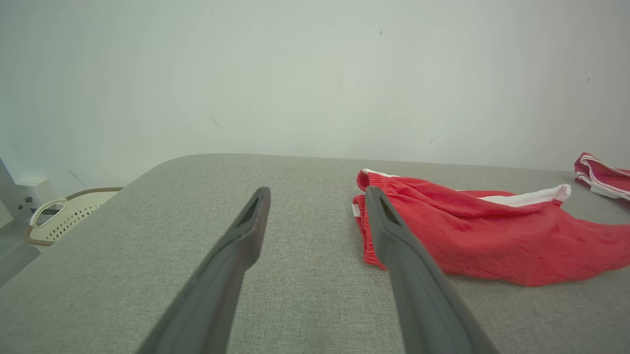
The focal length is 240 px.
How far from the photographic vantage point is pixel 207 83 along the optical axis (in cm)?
54.9

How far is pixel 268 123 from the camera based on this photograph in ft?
1.917

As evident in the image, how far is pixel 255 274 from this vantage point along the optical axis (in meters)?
0.210

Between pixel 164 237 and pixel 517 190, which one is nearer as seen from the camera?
pixel 164 237

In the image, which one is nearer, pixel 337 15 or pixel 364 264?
pixel 364 264

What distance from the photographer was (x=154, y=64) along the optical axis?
21.04 inches

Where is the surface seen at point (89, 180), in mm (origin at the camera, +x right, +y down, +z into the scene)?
(-633, 28, 653)

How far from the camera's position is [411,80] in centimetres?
54.3

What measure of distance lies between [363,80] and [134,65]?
528mm

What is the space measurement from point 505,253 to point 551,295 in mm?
60

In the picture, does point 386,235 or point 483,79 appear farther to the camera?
point 483,79

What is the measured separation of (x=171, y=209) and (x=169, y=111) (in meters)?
0.387

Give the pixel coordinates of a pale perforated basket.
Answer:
(64, 217)

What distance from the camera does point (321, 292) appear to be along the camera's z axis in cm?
19.7

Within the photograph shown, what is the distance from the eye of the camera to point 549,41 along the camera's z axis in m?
0.505

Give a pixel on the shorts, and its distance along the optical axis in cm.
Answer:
(492, 241), 20.3 cm

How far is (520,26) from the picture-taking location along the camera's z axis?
1.625 ft

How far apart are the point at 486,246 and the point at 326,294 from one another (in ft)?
0.461

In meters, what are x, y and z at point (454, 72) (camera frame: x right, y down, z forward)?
(0.317, -0.223, 0.535)
